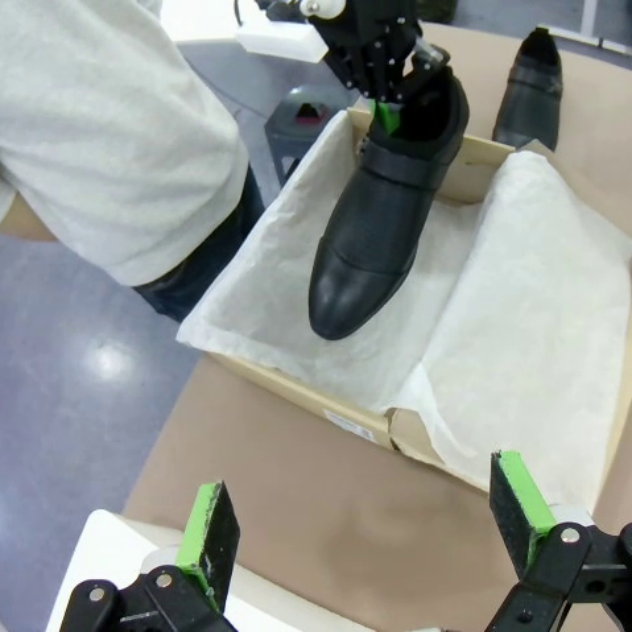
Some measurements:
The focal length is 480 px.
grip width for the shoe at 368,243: 2.9 inches
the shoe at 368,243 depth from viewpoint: 15.5 inches
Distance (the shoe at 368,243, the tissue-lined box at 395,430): 6.1 inches
